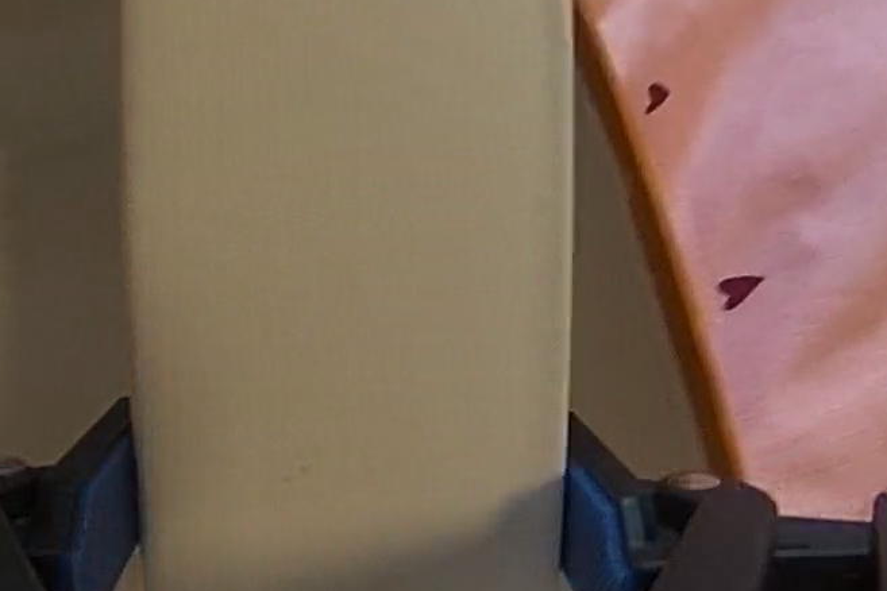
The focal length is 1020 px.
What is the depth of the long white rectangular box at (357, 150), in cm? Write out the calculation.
Actual span ≈ 4.5 cm
Edge pixels: (122, 153), (573, 149)
Apparent span = √((573 − 122)² + (153 − 149)²) = 451 px
Depth = focal length × actual span / apparent span = 1020 × 4.5 / 451 = 10.2 cm
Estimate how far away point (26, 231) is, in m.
0.244
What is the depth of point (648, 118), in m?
0.314
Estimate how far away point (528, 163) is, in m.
0.100
